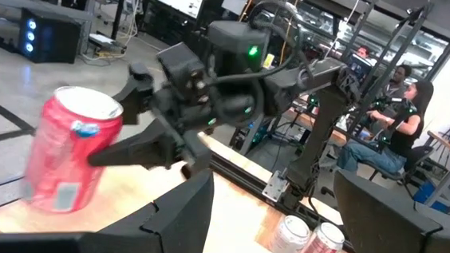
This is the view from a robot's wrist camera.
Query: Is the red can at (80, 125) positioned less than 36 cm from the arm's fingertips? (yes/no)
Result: yes
